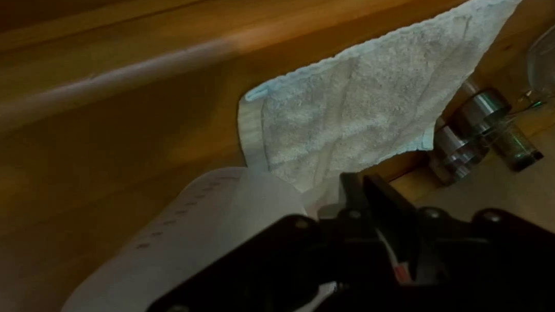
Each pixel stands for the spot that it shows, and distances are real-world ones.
[request] Now find how far pixel (287, 81) is from pixel (99, 46). Tell me briefly.
[reply] They're about 9.6 cm apart.
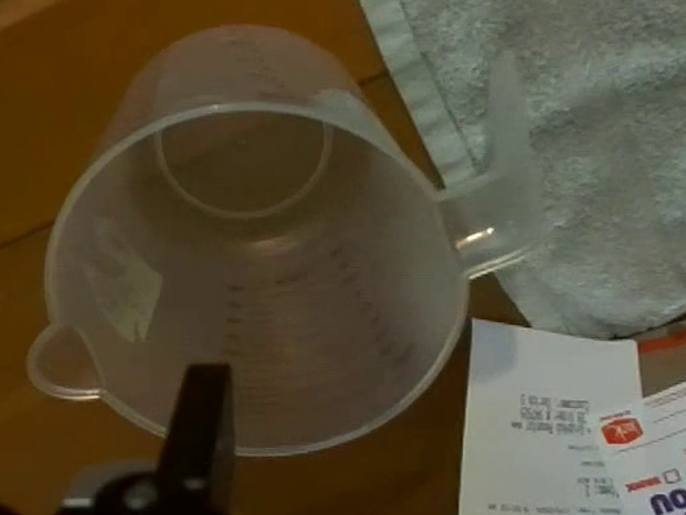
[request] Now find how far the jar at (255, 297) is from pixel (273, 384). Tell me briefly.
[reply] They're about 4.8 cm apart.
